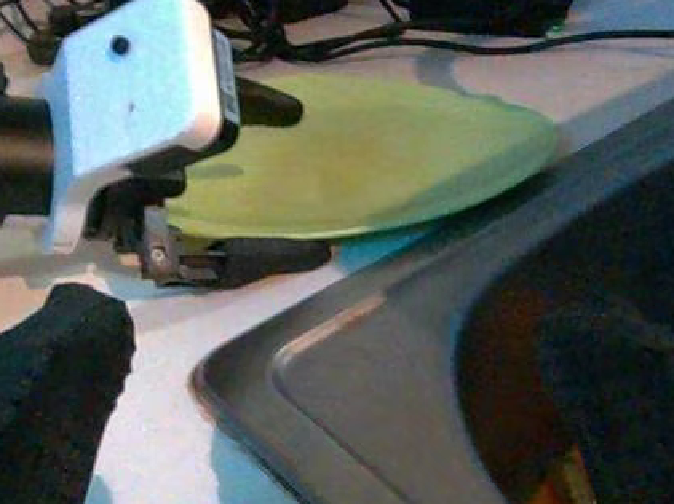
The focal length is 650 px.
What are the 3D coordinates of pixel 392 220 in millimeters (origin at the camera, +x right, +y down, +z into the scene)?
(24, -13, 287)

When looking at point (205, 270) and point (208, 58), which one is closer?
point (208, 58)

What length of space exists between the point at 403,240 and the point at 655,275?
17.2 cm

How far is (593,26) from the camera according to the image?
20.91 inches

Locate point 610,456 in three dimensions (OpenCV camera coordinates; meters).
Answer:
(0.036, 0.027, 0.086)

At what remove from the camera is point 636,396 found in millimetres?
81

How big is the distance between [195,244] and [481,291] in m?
0.119

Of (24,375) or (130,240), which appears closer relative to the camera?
(24,375)

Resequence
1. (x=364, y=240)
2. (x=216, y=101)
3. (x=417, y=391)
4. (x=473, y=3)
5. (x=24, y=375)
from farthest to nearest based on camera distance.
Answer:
(x=473, y=3) → (x=364, y=240) → (x=417, y=391) → (x=216, y=101) → (x=24, y=375)

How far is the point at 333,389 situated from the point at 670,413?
147 mm

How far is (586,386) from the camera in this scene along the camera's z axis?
9.0cm

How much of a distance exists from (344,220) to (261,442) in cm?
12.9

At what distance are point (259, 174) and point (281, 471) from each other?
20.5 centimetres

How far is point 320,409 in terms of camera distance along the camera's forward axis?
0.207 metres

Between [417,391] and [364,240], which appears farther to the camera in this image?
[364,240]

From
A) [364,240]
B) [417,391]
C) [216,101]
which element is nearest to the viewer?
[216,101]

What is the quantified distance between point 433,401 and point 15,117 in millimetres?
167

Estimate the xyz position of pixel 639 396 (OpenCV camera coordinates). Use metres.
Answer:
(0.037, 0.018, 0.080)

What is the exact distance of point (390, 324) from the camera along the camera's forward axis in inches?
9.47

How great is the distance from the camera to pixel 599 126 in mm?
389

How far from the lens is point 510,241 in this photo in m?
0.287

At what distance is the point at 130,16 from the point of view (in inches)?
7.39

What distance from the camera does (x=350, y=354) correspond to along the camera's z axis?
8.96 inches
